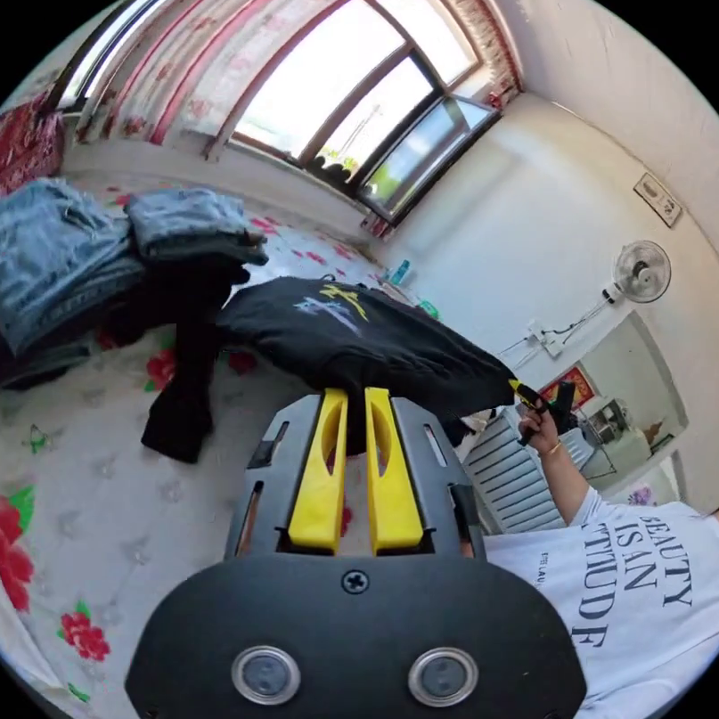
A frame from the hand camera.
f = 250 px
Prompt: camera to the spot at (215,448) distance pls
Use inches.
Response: 19.2 in

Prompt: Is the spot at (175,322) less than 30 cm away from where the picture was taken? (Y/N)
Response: N

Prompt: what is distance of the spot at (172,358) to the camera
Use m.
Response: 0.571 m

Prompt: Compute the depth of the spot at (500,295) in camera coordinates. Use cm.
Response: 215.2 cm

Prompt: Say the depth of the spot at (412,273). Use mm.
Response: 2636 mm

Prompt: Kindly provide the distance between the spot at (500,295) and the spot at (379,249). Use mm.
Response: 1442 mm

